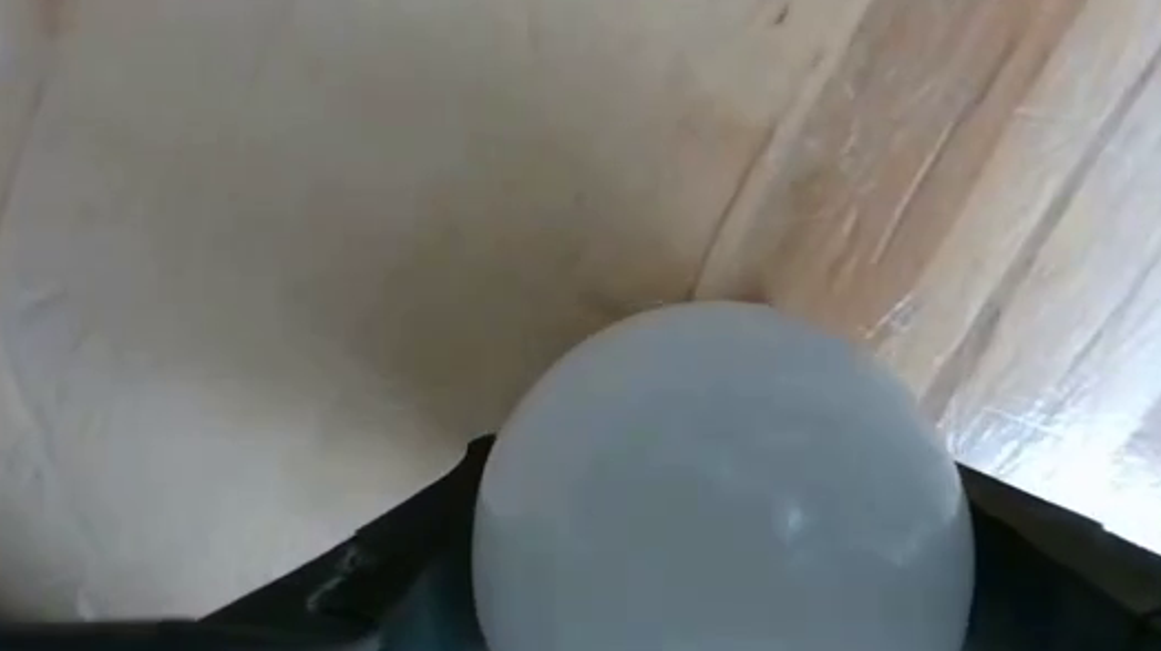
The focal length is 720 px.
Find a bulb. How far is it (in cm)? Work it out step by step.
Position in the image: (723, 525)
Edges: (477, 524), (969, 524)
Size in pixels = 969 − 477 = 492 px
Physical size ≈ 5.3 cm
Depth = focal length × physical size ÷ size in pixels = 720 × 5.3 ÷ 492 = 7.8 cm
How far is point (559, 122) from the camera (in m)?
0.103
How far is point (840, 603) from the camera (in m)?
0.073
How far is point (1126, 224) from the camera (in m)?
0.123
